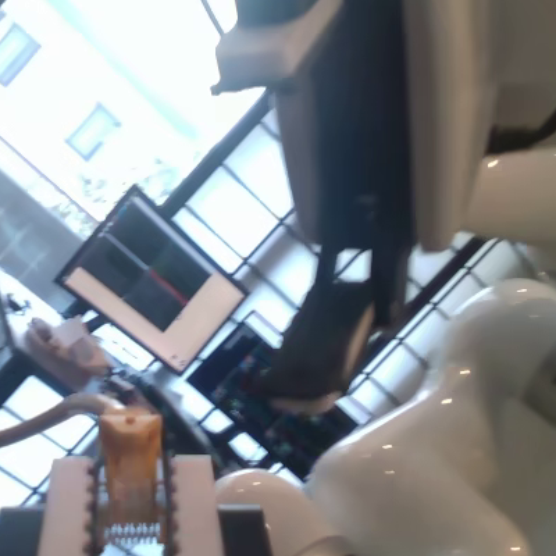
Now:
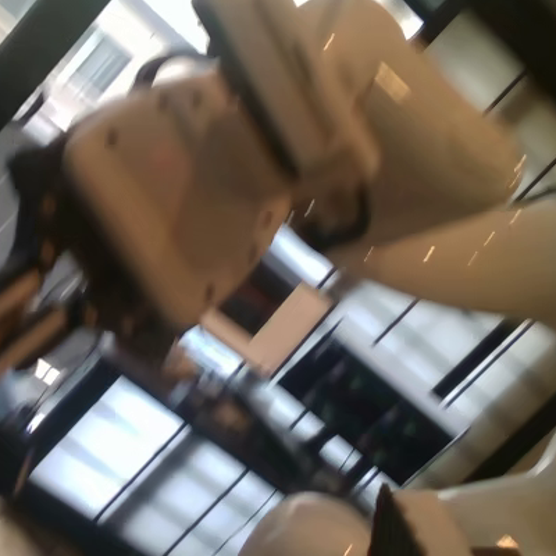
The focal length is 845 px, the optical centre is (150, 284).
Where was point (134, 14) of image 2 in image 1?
[44, 1]
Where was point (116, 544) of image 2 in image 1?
hidden
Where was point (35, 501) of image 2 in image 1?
out of view
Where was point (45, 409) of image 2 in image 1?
out of view
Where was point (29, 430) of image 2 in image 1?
out of view
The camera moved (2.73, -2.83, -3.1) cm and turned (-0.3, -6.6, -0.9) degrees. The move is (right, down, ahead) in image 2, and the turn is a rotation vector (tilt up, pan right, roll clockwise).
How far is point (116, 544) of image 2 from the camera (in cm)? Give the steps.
Same point in image 1: hidden, so can't triangulate
Depth by eye ≈ 288.4 cm
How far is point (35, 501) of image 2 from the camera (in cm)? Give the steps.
Same point in image 1: out of view, so can't triangulate
Depth by eye ≈ 278.4 cm
